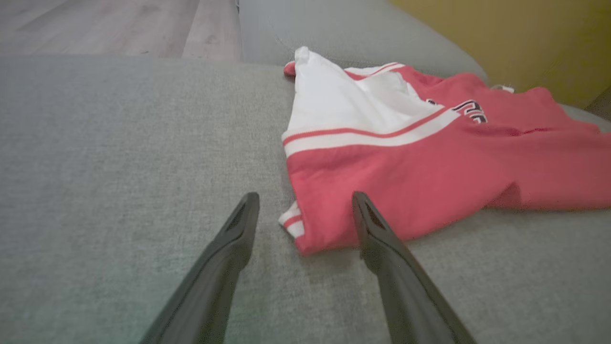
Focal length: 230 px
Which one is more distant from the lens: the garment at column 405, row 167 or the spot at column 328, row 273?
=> It would be the garment at column 405, row 167.
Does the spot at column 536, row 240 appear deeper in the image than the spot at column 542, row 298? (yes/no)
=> Yes.
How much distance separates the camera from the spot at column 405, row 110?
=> Estimated at 18.4 cm.
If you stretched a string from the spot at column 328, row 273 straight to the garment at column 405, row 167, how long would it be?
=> 7.8 cm or so.
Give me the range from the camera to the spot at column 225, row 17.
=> Close to 146.9 cm.
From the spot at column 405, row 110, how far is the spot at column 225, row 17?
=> Estimated: 173.4 cm.
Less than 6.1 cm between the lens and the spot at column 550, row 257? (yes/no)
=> No.
